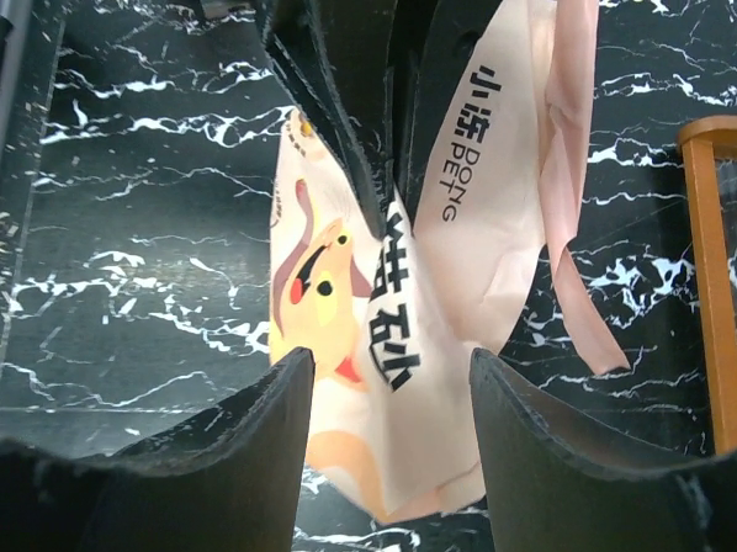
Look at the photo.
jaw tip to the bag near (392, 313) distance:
1.9 cm.
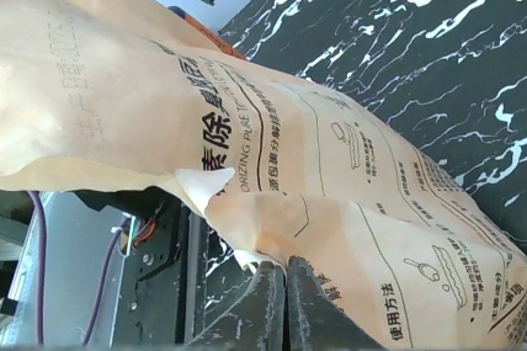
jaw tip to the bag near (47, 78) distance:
8.8 cm.
